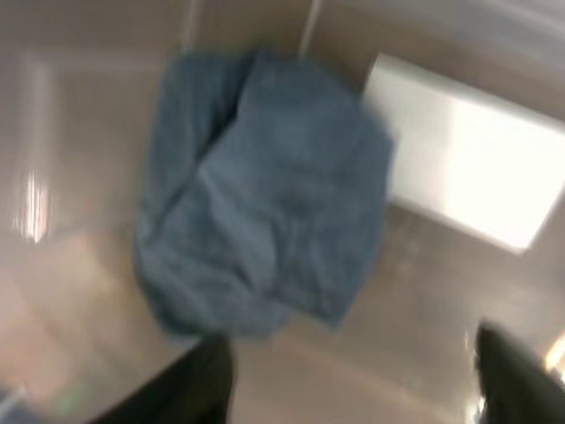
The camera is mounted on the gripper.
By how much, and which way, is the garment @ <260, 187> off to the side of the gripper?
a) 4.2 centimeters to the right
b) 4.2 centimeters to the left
b
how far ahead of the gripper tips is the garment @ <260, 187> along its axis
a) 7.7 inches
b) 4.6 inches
b
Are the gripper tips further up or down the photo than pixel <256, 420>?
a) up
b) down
a
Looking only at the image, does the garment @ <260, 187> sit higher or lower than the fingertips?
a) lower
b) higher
b
